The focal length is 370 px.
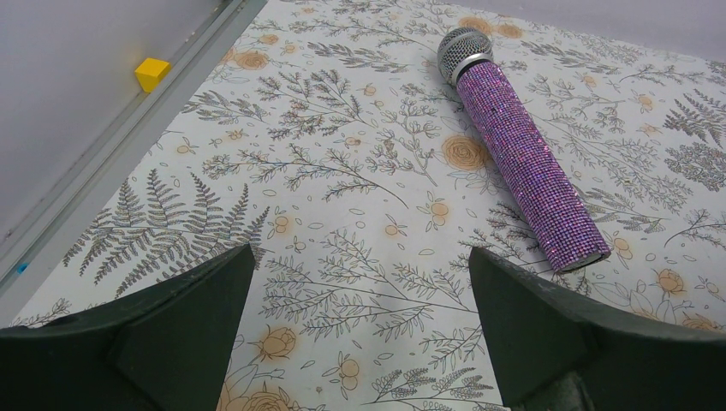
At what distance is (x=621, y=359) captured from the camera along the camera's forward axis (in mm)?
60

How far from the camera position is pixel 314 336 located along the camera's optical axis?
22.0 centimetres

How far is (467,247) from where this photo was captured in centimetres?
26.3

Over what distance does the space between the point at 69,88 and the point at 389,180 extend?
0.288 m

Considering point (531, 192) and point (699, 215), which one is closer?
point (531, 192)

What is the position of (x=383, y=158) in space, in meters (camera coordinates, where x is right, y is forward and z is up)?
(0.016, 0.302, 0.041)

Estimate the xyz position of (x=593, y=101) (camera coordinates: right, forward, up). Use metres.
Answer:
(0.229, 0.365, 0.108)

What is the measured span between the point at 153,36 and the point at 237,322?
0.387 meters

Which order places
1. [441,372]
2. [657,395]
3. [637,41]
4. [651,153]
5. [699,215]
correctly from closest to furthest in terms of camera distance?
[657,395], [441,372], [699,215], [651,153], [637,41]

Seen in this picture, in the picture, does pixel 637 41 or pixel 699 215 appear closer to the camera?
pixel 699 215

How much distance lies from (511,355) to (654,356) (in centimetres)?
5.6

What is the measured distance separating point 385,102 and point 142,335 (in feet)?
0.982

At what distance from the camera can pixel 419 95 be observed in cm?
34.9

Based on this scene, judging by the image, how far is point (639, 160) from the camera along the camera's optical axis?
1.065 feet

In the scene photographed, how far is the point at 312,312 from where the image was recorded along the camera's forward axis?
0.229 meters

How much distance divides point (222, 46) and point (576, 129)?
1.179ft

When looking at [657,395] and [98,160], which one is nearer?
[657,395]

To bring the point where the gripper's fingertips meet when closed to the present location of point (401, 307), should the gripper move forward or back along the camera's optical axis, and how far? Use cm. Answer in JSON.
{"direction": "forward", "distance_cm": 8.6}

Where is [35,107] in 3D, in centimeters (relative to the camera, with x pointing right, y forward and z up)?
(-26.3, 29.1, 8.2)

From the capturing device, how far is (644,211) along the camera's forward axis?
293 mm

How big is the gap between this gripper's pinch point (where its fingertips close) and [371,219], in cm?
12.1

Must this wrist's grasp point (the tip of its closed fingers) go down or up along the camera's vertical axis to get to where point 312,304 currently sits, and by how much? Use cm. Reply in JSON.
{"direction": "down", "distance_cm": 4.1}

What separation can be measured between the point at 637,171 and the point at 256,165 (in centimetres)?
32.4

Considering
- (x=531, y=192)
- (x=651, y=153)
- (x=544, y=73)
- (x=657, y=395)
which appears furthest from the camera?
(x=544, y=73)

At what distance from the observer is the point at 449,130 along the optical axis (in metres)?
0.327

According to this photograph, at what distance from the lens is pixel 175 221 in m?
0.256

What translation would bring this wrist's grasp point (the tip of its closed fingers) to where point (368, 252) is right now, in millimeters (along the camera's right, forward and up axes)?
(5, 105, -11)
